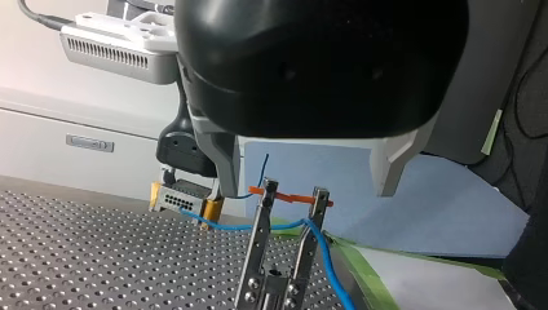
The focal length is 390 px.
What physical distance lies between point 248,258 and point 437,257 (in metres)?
0.66

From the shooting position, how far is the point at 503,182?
102.4 centimetres

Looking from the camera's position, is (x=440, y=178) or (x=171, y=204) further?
(x=440, y=178)

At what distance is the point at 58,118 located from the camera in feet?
3.30

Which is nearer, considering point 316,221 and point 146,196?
point 316,221

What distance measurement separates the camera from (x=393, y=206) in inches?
34.00

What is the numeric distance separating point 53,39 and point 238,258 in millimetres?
1040

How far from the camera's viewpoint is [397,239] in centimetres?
75.0

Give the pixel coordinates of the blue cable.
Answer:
[331,274]

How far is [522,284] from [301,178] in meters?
0.48

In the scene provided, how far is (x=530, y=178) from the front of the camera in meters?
0.94

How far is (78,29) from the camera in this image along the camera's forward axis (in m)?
0.26

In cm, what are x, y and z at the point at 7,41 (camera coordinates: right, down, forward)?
(-79.7, -36.9, 115.1)

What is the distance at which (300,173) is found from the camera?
3.156 ft

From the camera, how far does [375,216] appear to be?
2.674ft

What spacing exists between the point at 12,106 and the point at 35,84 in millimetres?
236

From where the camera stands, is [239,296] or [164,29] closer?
[239,296]

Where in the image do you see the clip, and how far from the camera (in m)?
(259, 248), 0.178 m

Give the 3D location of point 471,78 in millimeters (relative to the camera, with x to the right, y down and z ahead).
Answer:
(538, -249, 1101)
